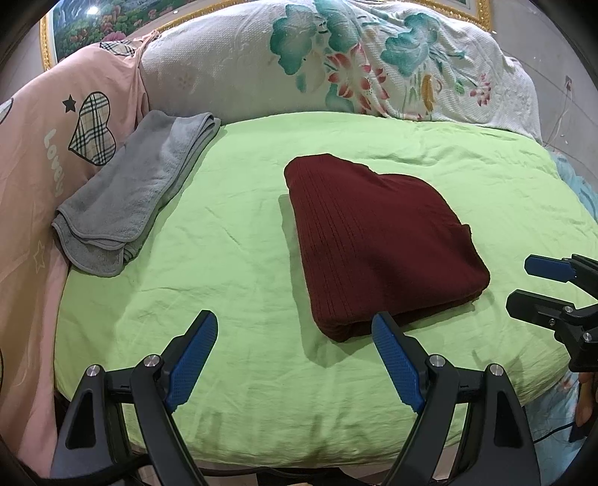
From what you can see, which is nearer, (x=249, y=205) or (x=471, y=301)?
(x=471, y=301)

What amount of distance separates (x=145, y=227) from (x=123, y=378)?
1.236 feet

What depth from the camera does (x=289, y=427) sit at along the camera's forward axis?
18.0 cm

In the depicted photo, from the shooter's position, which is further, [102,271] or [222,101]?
[222,101]

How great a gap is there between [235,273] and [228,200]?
16.8 centimetres

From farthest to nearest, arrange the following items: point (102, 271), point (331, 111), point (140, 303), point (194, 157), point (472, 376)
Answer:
point (331, 111) → point (194, 157) → point (102, 271) → point (140, 303) → point (472, 376)

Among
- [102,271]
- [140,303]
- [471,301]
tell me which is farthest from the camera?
[102,271]

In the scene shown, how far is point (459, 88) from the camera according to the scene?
0.453 metres

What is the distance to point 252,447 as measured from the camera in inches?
6.71

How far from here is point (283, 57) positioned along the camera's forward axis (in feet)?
1.449

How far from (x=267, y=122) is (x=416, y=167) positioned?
39.8cm

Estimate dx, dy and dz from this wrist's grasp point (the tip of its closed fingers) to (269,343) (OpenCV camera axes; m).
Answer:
(-0.025, 0.063, 0.106)

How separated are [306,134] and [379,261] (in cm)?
42.7

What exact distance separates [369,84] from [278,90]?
0.825 feet

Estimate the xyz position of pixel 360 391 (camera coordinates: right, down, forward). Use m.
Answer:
(0.067, 0.138, 0.193)

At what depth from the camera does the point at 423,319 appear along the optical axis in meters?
0.230

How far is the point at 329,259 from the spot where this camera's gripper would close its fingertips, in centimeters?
9.5

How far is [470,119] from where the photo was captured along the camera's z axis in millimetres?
510

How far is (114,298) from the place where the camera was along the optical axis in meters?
0.284

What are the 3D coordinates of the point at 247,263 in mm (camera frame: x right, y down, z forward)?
(-62, 15, 312)

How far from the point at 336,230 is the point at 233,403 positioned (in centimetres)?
20.6

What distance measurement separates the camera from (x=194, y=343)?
0.293ft

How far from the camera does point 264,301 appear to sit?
0.271m

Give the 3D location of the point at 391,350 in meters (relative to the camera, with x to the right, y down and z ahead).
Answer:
(0.044, 0.044, 0.090)

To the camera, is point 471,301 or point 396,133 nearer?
point 471,301

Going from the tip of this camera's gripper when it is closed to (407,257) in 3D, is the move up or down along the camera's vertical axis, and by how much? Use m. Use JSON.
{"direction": "up", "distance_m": 0.030}

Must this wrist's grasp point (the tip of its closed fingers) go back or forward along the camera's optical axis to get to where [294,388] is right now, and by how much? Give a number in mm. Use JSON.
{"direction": "forward", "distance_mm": 73}
